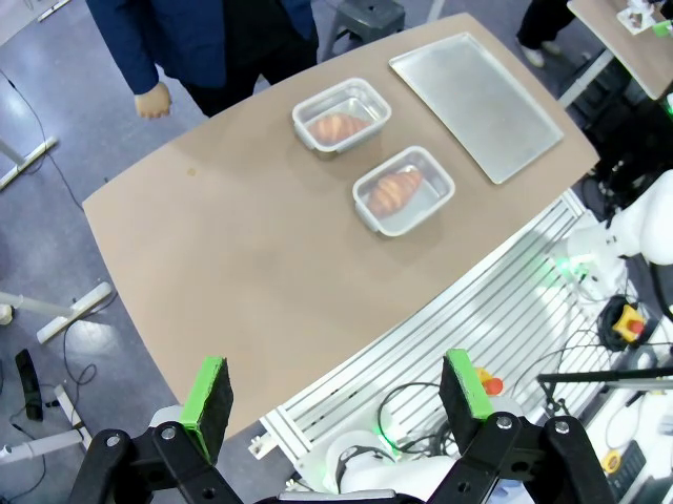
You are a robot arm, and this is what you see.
In this picture, how far from the camera is point column 177, row 86?
Around 180 centimeters.
Estimate the distance between the camera and point column 77, row 309.
Around 143 centimeters.
Give me the range from the camera to point column 426, row 404.
Roughly 81 centimeters from the viewpoint.
Depth to point column 597, row 122, please.
It's about 196 centimeters away.
Under 70 centimeters from the camera, point column 26, row 146? Reply YES or NO.
NO
Guess how far point column 218, row 350 is from the lens.
That's 68 centimeters.
how far away is point column 567, row 119 from the camera in this shot
About 89 centimeters.
